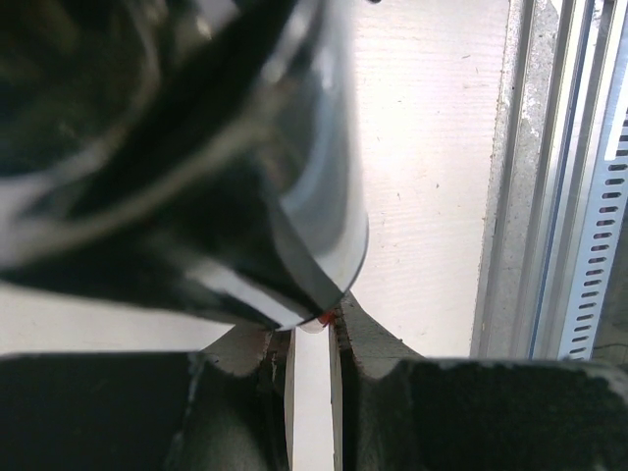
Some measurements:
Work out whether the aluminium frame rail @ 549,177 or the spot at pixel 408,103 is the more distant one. The aluminium frame rail @ 549,177.
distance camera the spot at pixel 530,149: 10.9 in.
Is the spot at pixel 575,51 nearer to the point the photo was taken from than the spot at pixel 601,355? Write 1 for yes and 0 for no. 1
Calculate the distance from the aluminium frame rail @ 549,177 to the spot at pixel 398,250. 5.1 in.
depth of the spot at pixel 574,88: 10.6 in.
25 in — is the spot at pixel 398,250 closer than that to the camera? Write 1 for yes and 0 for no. 1
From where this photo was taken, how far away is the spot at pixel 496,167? 10.8 in.
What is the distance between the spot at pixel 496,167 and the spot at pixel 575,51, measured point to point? 3.6 in.
